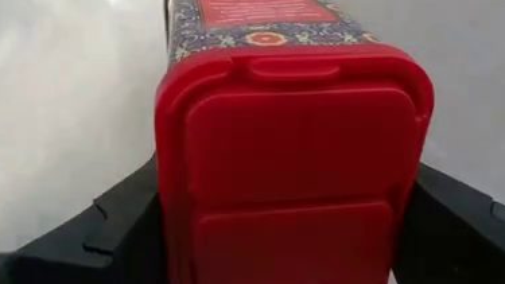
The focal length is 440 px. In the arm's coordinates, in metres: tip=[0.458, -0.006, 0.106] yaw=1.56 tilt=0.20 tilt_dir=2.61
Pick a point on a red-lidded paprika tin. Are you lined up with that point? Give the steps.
Red-lidded paprika tin: at (292, 171)
Spot straight below the gripper: (275, 170)
Gap right in the image ~ -0.003 m
Gap up in the image ~ 0.013 m
Image right, in the arm's axes = (cos(yaw), sin(yaw)) = (cos(1.56), sin(1.56)) = (0.011, 1.000)
Image up, in the arm's axes = (-sin(yaw), cos(yaw)) = (-1.000, 0.011)
Move = gap right * image right + gap up * image up = -0.003 * (0.011, 1.000) + 0.013 * (-1.000, 0.011) = (-0.013, -0.003) m
Target = tip + move = (0.458, -0.006) + (-0.013, -0.003) = (0.445, -0.009) m
Length of the move = sqrt((-0.013)**2 + (-0.003)**2) = 0.013 m
Lined up (within 0.02 m)? 0.013 < 0.02, so yes
